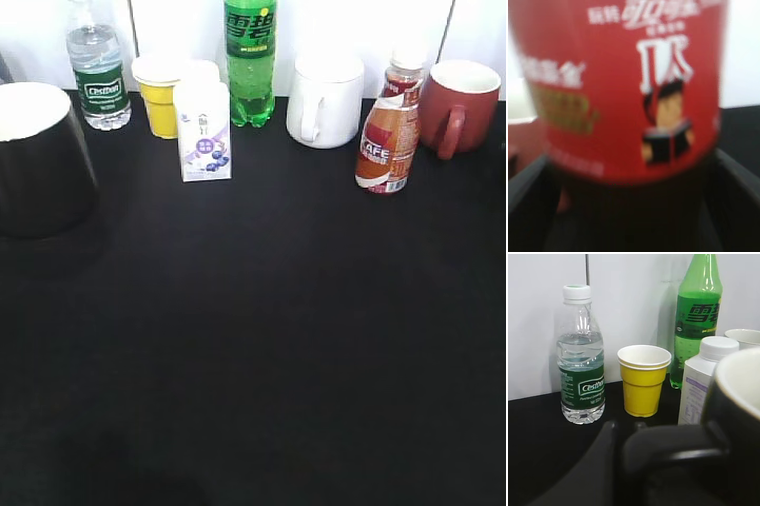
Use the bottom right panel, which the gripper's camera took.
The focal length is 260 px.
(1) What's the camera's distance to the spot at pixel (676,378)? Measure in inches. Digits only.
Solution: 17
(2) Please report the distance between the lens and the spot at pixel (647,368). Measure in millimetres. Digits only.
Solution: 318
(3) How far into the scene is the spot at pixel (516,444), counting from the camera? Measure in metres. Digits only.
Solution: 0.29
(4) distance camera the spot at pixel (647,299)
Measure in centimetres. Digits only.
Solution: 41
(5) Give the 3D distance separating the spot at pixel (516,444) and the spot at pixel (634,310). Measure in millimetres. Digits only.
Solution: 257
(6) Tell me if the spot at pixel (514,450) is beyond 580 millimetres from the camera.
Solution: No
